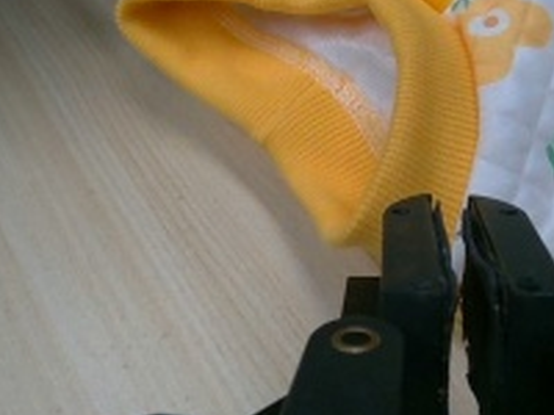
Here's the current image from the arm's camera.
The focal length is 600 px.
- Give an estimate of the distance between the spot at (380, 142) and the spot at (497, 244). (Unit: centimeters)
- ~5.9 cm
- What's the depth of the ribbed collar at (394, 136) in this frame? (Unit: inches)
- ~4.3 in
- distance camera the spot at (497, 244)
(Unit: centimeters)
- ~7.8 cm
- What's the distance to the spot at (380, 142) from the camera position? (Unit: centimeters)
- ~13.3 cm
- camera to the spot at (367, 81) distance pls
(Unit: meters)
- ~0.144 m
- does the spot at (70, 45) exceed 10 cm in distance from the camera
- yes
